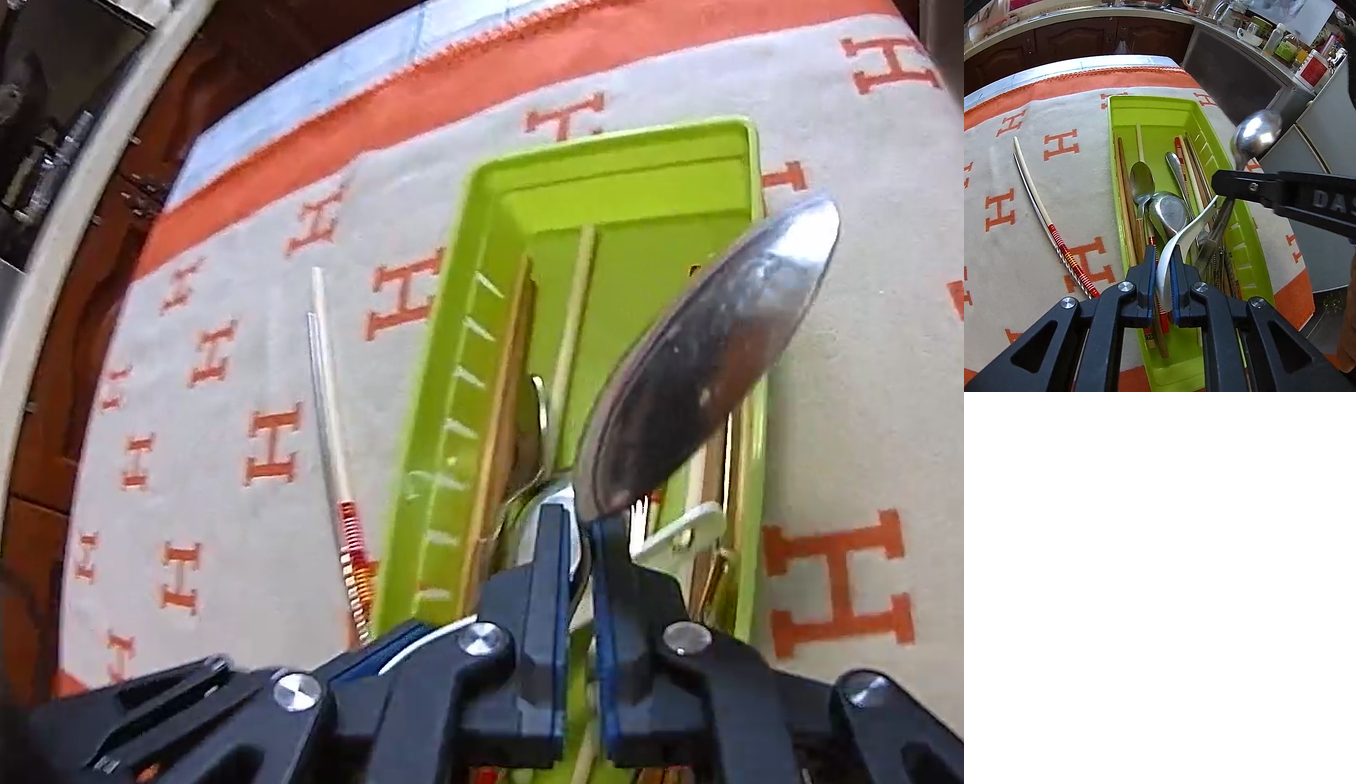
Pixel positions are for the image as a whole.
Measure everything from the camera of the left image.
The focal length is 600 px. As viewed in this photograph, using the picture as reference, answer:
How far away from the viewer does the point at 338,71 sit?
1.546ft

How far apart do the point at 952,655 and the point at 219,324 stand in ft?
1.46

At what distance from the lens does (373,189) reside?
351 millimetres

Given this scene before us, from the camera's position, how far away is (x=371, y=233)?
1.097ft

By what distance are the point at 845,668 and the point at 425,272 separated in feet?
0.84

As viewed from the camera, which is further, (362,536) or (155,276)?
(155,276)

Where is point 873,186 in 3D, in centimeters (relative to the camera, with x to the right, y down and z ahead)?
(15.5, -8.3, 18.9)

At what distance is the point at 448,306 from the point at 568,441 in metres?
0.07

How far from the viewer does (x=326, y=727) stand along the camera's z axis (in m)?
0.07

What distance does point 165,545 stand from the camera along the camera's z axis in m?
0.34

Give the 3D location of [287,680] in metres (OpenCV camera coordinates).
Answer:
(-0.028, 0.039, 0.072)

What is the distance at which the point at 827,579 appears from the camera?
0.512ft

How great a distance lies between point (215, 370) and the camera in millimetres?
374

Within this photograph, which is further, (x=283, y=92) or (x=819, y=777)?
(x=283, y=92)

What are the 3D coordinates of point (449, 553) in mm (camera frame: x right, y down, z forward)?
(-13, 58, 211)

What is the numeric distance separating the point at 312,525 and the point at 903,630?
25.3 centimetres

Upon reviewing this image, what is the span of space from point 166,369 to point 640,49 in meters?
0.40

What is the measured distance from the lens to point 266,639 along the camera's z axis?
269mm

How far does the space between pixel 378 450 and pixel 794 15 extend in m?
0.31

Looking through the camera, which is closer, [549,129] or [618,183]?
[618,183]

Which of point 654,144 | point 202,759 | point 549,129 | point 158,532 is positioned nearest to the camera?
point 202,759

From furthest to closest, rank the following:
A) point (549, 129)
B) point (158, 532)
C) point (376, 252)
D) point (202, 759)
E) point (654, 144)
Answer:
point (158, 532)
point (376, 252)
point (549, 129)
point (654, 144)
point (202, 759)

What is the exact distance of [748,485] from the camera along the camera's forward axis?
13.8cm
